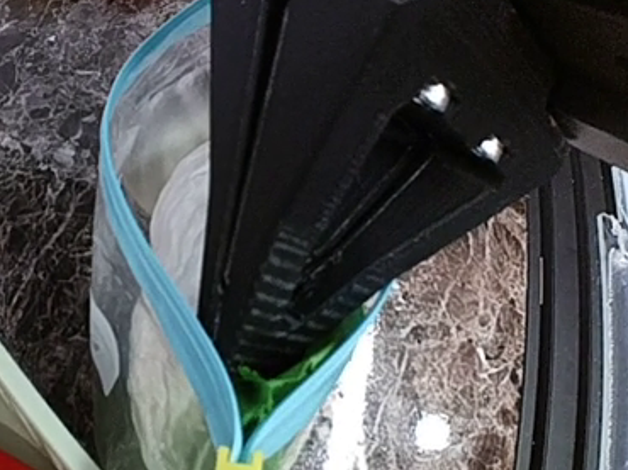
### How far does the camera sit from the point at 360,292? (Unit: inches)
Roughly 4.4 inches.

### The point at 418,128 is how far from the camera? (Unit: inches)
Roughly 4.3 inches.

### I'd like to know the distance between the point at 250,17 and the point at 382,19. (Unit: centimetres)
Roughly 2.8 centimetres.

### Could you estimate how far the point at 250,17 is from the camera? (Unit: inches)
Roughly 3.5 inches.

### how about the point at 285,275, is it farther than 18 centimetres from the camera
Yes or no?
No.

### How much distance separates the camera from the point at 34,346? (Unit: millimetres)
Roughly 207 millimetres.

